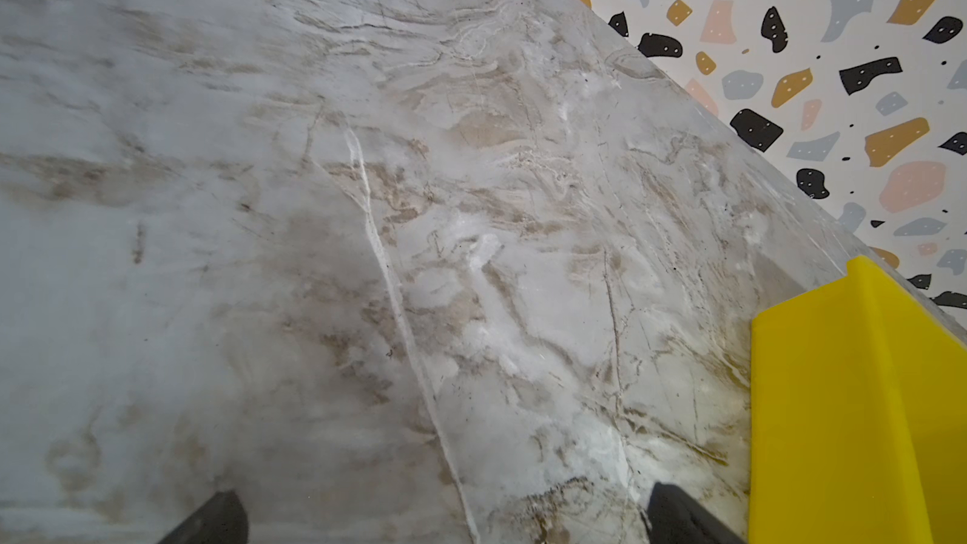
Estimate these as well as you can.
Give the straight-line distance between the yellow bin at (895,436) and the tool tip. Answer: 9 in.
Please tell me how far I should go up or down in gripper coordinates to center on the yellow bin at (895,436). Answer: Down 2 in.
